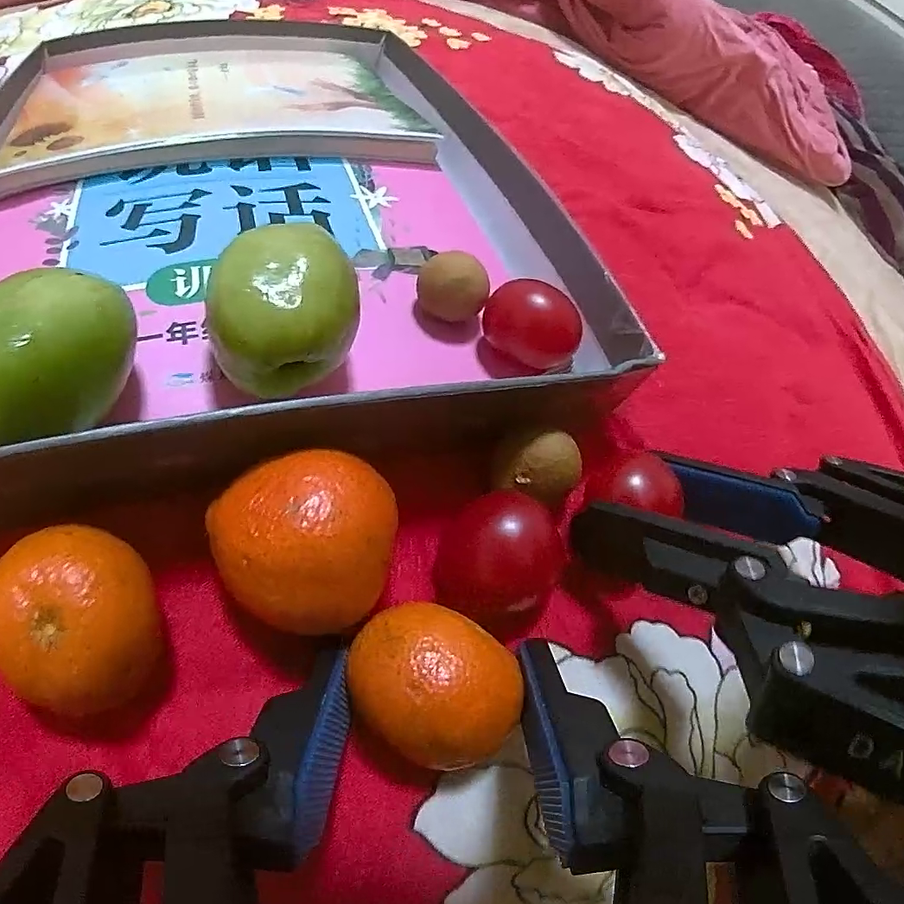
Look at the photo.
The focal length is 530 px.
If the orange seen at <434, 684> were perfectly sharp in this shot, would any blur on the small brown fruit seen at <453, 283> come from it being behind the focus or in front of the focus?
behind the focus
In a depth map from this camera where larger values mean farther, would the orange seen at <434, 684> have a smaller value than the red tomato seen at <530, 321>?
yes
